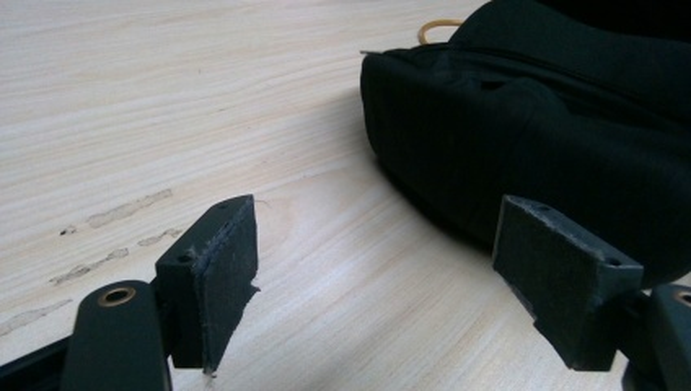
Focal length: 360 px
> Is point x=551, y=342 nearer the camera than point x=672, y=215, or is it the reverse?
point x=551, y=342
> Under 300 millimeters from the camera, point x=150, y=98? Yes or no?
yes
> What is the true 3D distance from point x=235, y=224 to point x=672, y=215?
approx. 167 millimeters
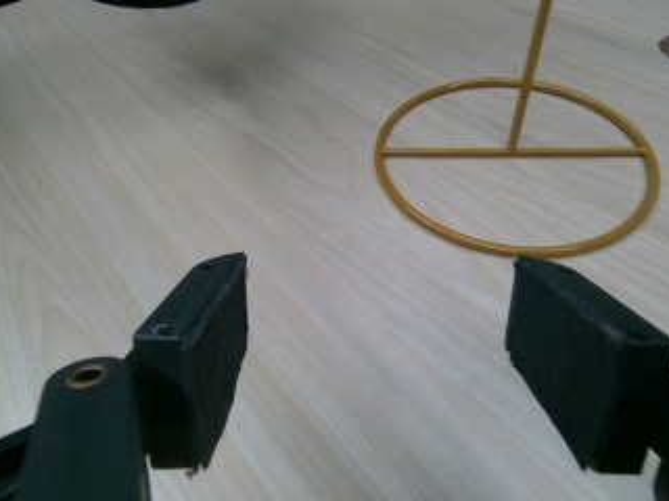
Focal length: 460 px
> Is point x=532, y=339 nearer the camera than point x=473, y=209, or is it the reverse?
point x=532, y=339
> Under 30 millimeters from the camera, point x=624, y=383? Yes or no?
no
> What is the true 3D distance from point x=624, y=383 to point x=473, y=209?
approx. 185 millimeters
